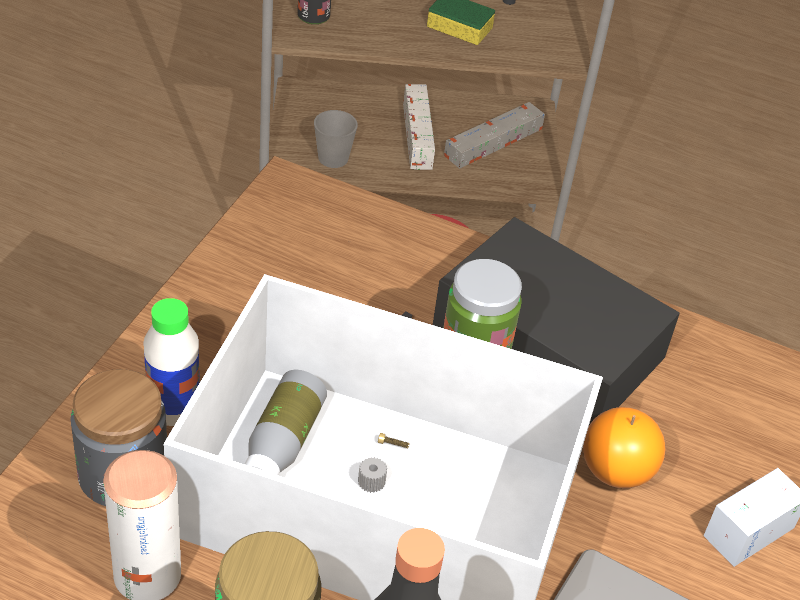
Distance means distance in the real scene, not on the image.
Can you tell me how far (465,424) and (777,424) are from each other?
0.30 meters

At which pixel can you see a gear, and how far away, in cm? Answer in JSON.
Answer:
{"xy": [372, 474], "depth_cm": 117.2}

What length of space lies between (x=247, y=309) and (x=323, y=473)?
158 mm

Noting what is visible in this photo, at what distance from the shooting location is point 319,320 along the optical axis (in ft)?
3.93

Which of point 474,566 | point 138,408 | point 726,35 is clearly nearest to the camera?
point 474,566

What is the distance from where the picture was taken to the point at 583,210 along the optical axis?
2.80m

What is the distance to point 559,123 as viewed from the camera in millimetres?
2995

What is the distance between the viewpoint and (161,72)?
9.833ft

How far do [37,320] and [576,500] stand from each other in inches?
59.07

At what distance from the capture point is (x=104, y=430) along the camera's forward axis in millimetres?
1082

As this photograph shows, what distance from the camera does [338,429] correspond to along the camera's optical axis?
1.23m

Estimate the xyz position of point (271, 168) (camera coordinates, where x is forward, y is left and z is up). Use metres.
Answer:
(1.471, 0.136, 0.140)

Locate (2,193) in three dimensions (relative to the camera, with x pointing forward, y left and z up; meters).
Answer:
(2.686, 0.770, 0.206)

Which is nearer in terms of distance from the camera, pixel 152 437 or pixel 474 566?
pixel 474 566

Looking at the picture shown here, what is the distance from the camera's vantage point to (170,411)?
120.3 cm

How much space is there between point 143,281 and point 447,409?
143.3 centimetres

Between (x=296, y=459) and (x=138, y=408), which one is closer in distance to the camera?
(x=138, y=408)

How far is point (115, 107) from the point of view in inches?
114.17
